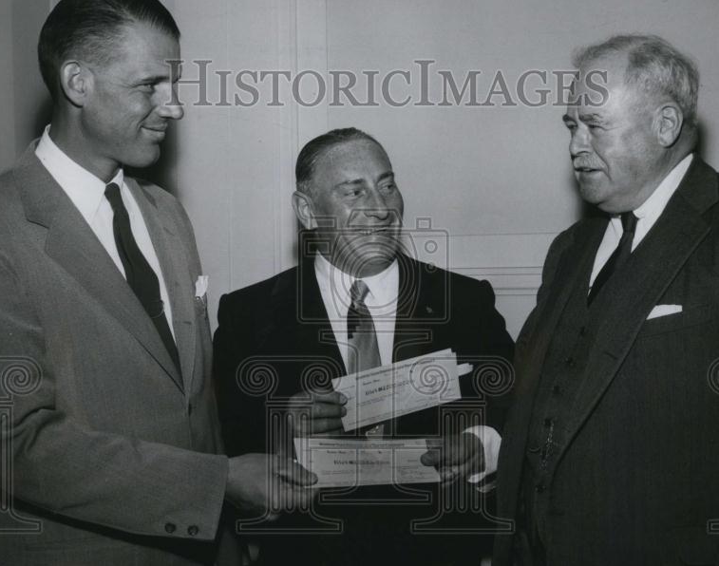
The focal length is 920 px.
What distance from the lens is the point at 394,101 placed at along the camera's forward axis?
2.54m

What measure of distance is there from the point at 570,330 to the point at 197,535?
3.68 feet

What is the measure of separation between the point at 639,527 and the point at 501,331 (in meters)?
0.63

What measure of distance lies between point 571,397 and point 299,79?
1.13 meters

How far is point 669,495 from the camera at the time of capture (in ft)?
7.92

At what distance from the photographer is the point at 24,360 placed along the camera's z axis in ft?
7.90

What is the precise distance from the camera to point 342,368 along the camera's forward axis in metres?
2.50

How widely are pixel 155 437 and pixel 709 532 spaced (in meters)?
1.49

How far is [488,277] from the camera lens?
8.36 feet

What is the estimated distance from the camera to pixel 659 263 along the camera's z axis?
93.8 inches

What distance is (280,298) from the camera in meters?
2.55

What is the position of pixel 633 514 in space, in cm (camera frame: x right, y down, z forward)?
(73, 61, 242)

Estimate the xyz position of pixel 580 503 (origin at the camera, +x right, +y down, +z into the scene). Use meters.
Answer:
(0.58, 0.58, 2.41)

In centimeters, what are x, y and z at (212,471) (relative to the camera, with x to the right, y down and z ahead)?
(-39, 50, 244)

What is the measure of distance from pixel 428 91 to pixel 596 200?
1.81 feet

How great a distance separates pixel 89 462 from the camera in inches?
93.5

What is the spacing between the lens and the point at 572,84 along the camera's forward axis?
2.52m

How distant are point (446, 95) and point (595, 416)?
959 millimetres
